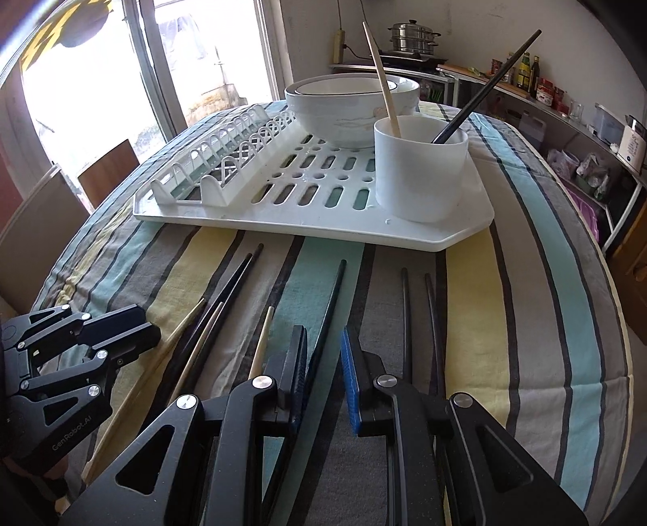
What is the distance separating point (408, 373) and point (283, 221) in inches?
5.28

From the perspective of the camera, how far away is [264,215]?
191 mm

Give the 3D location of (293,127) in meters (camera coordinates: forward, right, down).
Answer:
(0.305, -0.039, -0.201)

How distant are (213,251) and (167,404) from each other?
0.121m

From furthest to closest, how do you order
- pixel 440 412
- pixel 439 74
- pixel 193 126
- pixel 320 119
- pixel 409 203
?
pixel 439 74
pixel 193 126
pixel 320 119
pixel 409 203
pixel 440 412

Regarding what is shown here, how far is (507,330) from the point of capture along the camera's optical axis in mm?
121

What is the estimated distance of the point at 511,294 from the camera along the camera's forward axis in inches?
5.33

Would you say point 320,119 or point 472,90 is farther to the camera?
point 472,90

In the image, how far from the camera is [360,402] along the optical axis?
7.3cm

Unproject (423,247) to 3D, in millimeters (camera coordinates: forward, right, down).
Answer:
(147, 64, -16)

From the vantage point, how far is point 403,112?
7.96 inches

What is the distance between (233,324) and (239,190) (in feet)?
0.448

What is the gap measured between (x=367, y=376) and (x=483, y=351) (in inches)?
3.37

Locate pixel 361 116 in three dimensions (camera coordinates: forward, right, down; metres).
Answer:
(0.198, 0.037, -0.145)

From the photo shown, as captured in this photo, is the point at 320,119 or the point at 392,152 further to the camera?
the point at 320,119

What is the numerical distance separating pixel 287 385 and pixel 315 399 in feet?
0.156

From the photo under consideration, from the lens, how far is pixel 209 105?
2394mm

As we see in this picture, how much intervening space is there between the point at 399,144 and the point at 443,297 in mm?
98

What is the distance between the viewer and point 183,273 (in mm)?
177

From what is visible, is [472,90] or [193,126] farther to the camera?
[472,90]

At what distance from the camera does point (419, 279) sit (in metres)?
0.152

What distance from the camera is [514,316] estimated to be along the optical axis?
12.6cm

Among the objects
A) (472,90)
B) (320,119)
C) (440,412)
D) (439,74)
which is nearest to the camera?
(440,412)
